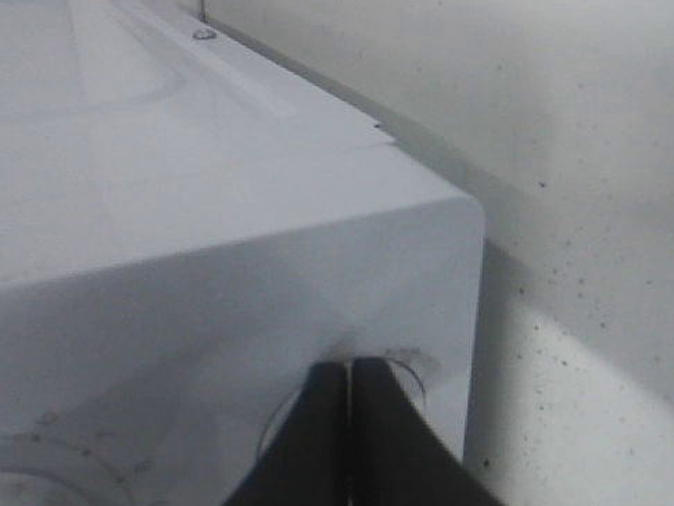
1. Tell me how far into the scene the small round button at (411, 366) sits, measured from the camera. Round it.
~13 centimetres
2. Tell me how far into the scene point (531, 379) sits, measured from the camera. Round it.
~14 centimetres
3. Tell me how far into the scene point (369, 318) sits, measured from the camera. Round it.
~12 centimetres
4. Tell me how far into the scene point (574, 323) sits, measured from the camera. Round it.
~13 centimetres
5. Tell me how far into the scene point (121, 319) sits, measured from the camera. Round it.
~10 centimetres
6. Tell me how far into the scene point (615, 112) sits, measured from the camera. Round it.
~11 centimetres
